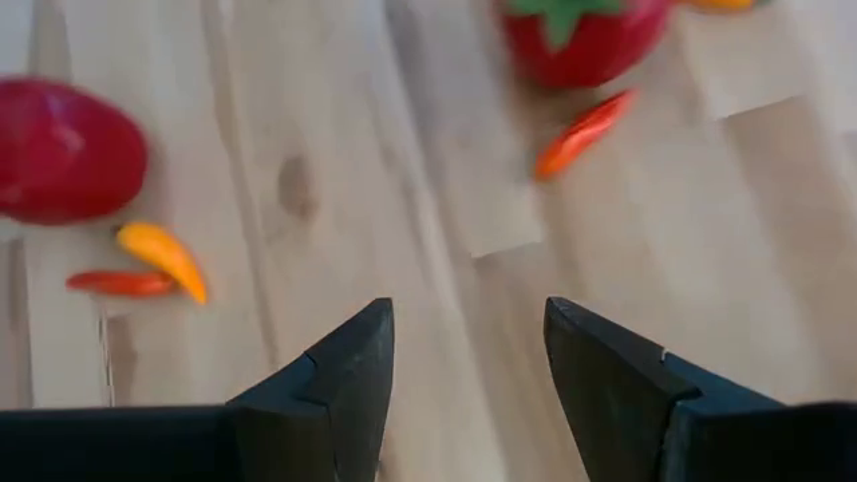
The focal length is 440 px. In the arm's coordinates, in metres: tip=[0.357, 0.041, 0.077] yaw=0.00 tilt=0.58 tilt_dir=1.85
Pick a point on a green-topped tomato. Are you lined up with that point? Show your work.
Green-topped tomato: pixel (584, 34)
Where the gripper would land: (493, 321)
Error right in the image ≈ 0.036 m
Error up in the image ≈ 0.099 m
Image right, in the arm's axes = (cos(yaw), sin(yaw)) = (cos(0.00), sin(0.00)) = (1.000, 0.000)
Image up, in the arm's axes = (-sin(yaw), cos(yaw)) = (0.000, 1.000)
Move = error right × image right + error up × image up = 0.036 × (1.000, 0.000) + 0.099 × (0.000, 1.000) = (0.036, 0.099) m
New position = tip + move = (0.357, 0.041) + (0.036, 0.099) = (0.393, 0.140) m
Distance to move = √(0.036² + 0.099²) = 0.105 m
Lined up (within 0.02 m)? 0.105 ≥ 0.02, so no
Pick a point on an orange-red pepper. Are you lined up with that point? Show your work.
Orange-red pepper: pixel (581, 133)
Where the gripper would land: (493, 321)
Error right in the image ≈ 0.040 m
Error up in the image ≈ 0.080 m
Image right, in the arm's axes = (cos(yaw), sin(yaw)) = (cos(0.00), sin(0.00)) = (1.000, 0.000)
Image up, in the arm's axes = (-sin(yaw), cos(yaw)) = (0.000, 1.000)
Move = error right × image right + error up × image up = 0.040 × (1.000, 0.000) + 0.080 × (0.000, 1.000) = (0.040, 0.080) m
New position = tip + move = (0.357, 0.041) + (0.040, 0.080) = (0.397, 0.121) m
Distance to move = √(0.040² + 0.080²) = 0.089 m
Lined up (within 0.02 m)? 0.089 ≥ 0.02, so no
